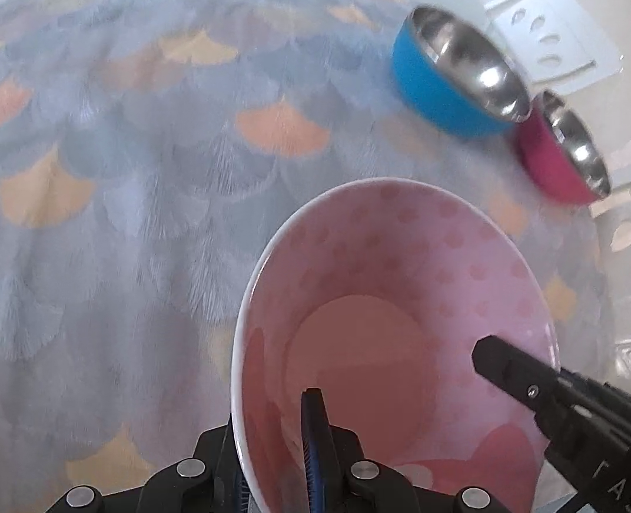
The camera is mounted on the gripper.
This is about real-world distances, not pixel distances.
need distance the point at (133,388) to the point at (407,105)
Answer in a sentence.
Measured in 3D, the distance from the point at (133,388) to the point at (407,105) is 27.3 cm.

the depth at the point at (457,289)? Answer in a sentence.
The estimated depth of the point at (457,289) from the camera is 16.4 cm.

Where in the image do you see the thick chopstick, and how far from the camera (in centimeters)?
I can't find the thick chopstick in this picture.

